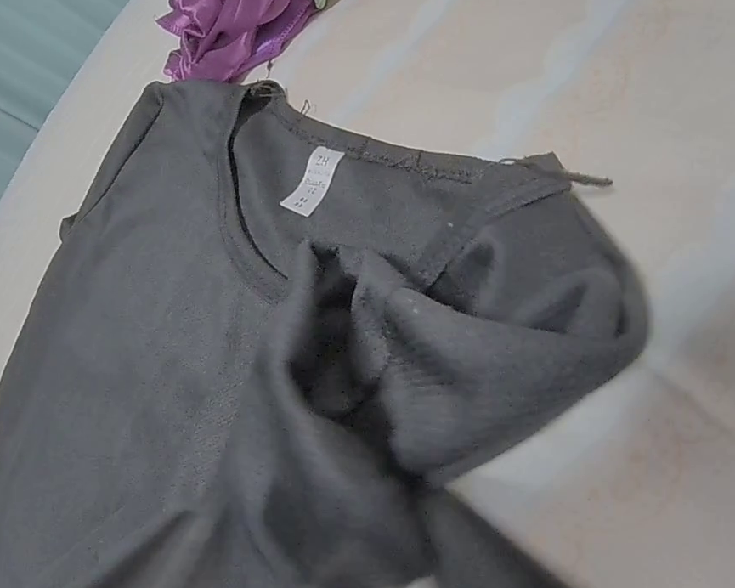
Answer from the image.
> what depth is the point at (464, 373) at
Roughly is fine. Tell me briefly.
About 10 centimetres.
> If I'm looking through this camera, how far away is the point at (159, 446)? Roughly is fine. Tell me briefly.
I'd estimate 17 centimetres.
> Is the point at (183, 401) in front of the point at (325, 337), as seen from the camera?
No.
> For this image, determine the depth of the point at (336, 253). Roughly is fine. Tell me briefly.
Close to 14 centimetres.
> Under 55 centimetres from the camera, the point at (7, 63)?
No.
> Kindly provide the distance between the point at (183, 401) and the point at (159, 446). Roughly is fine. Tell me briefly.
That's roughly 2 centimetres.
